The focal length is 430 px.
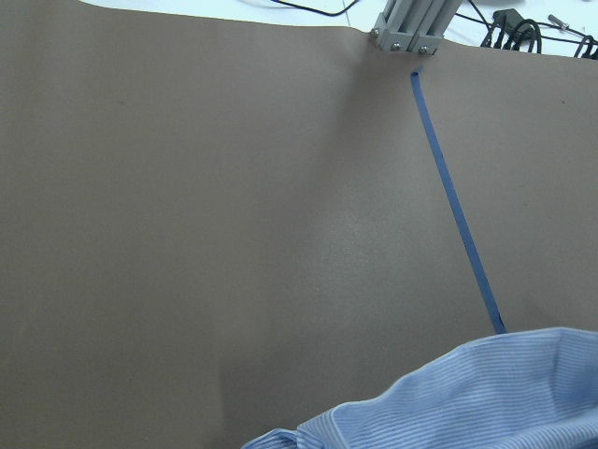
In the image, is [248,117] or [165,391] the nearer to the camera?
[165,391]

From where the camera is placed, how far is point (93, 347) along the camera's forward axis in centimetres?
26.3

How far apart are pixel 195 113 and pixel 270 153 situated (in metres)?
0.072

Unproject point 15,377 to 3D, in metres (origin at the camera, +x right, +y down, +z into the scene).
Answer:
(-0.162, 0.086, 0.246)

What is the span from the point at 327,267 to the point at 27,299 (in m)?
0.197

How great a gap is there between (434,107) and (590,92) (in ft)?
0.736

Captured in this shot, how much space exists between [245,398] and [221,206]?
0.137 m

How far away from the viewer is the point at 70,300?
273 mm

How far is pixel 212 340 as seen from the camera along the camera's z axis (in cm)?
28.0

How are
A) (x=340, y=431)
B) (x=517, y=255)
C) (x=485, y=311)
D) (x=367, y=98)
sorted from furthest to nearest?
(x=367, y=98)
(x=517, y=255)
(x=485, y=311)
(x=340, y=431)

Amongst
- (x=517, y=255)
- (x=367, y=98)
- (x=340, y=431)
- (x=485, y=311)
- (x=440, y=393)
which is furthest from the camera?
(x=367, y=98)

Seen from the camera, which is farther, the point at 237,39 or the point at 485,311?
the point at 237,39

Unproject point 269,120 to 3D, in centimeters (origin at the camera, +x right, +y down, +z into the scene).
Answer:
(-2.6, -9.3, 37.9)

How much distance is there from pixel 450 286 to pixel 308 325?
0.120 m

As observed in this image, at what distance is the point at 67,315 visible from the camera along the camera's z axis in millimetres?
268

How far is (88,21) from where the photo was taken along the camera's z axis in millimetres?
387

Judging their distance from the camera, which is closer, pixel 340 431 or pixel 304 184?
pixel 340 431

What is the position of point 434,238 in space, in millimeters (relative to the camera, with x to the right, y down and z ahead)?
(111, 9, 357)

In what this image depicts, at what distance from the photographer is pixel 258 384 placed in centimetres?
27.3

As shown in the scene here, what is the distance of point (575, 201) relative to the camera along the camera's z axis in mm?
414

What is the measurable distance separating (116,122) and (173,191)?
0.256 feet

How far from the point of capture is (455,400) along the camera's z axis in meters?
0.288

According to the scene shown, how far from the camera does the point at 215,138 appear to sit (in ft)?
1.172
